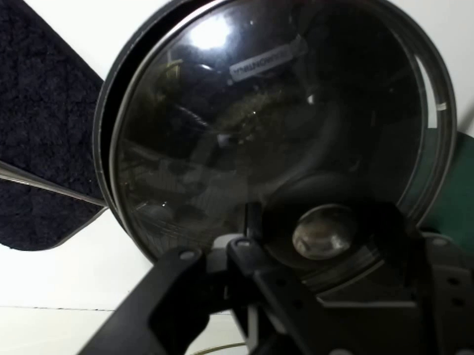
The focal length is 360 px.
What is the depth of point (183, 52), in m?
0.173
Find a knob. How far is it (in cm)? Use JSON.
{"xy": [324, 231], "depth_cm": 16.4}
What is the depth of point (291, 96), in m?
0.186
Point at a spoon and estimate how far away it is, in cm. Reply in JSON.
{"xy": [18, 175], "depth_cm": 28.6}
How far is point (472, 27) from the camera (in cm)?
29.9
